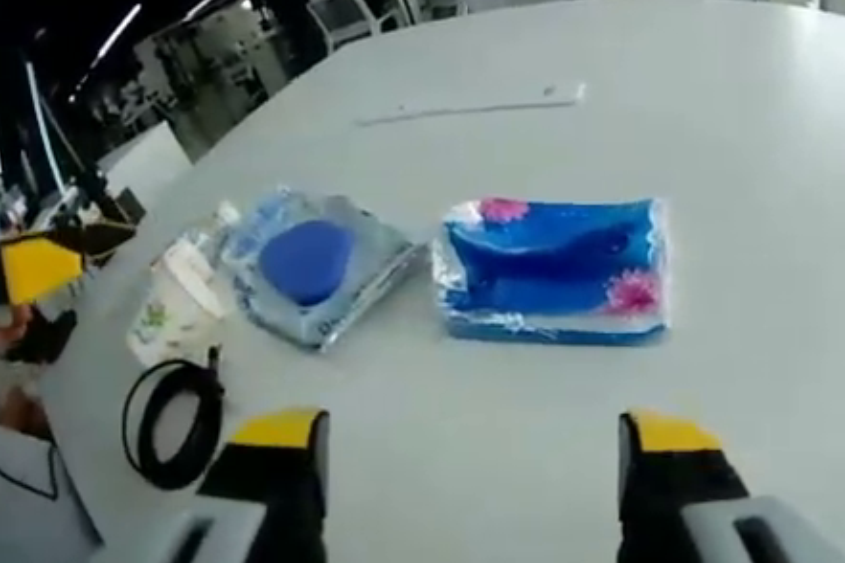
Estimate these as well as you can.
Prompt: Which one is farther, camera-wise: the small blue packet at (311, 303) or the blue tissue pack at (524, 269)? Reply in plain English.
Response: The small blue packet is the more distant one.

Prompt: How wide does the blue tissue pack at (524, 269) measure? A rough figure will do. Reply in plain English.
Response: Probably around 14 cm.

